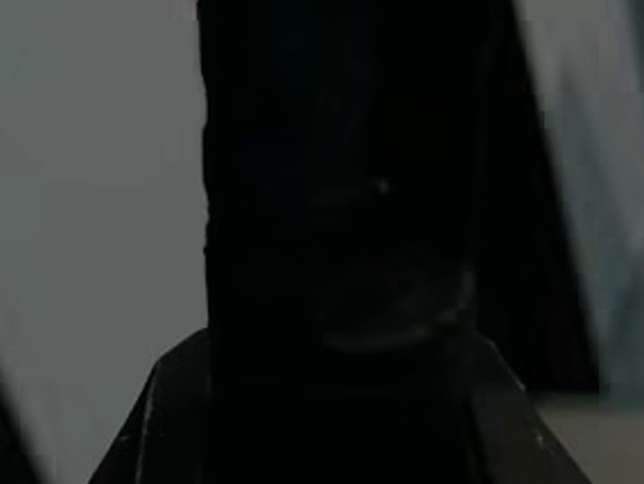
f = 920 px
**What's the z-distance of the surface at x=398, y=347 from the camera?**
Roughly 0.070 metres.

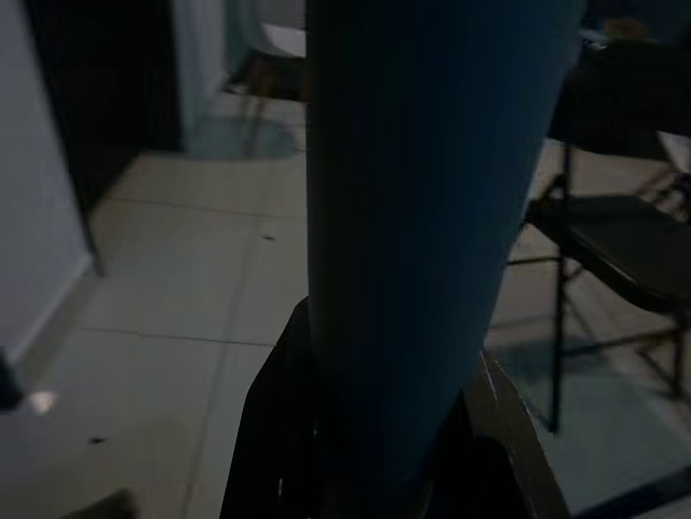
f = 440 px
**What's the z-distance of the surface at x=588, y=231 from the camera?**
Roughly 0.917 metres.

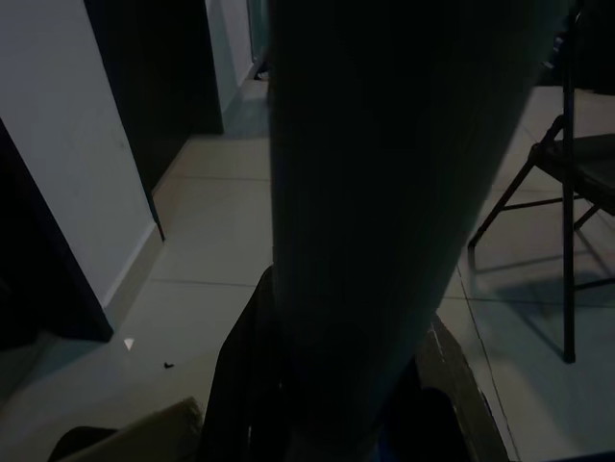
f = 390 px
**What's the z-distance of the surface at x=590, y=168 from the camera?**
Roughly 0.867 metres.

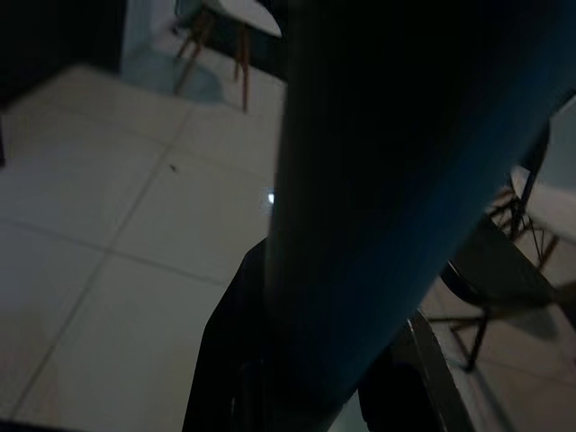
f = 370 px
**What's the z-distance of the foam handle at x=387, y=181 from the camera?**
Roughly 0.049 metres.

